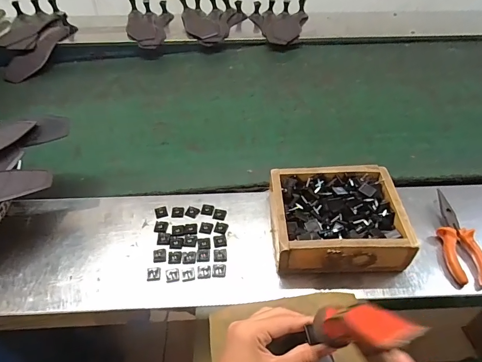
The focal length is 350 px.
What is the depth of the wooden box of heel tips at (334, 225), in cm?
50.2
